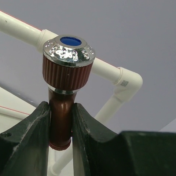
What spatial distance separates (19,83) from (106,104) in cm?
41.5

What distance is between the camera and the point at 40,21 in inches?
18.71

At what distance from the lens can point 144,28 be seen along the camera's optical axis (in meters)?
0.464

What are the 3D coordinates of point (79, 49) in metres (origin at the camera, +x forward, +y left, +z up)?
(0.107, 0.006, 0.026)

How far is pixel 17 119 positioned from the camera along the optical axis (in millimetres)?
542

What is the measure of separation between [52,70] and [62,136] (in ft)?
0.186

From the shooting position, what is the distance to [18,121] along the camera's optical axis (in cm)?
54.0

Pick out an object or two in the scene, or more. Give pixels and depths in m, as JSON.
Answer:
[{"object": "corner elbow", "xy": [131, 80], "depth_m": 0.270}, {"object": "reddish-brown faucet", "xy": [67, 69], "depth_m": 0.103}]

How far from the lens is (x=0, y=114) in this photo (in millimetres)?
517

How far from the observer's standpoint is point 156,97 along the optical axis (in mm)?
563

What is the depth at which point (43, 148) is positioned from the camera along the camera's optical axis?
99 mm

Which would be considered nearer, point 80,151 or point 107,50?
point 80,151

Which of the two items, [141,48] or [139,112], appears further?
[139,112]

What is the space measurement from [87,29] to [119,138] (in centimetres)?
47.5

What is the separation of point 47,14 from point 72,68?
431 mm

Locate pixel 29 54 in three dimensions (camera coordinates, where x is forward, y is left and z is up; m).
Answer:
(0.530, 0.205, 0.119)

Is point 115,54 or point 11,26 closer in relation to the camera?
point 11,26

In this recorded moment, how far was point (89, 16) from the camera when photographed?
0.459 m
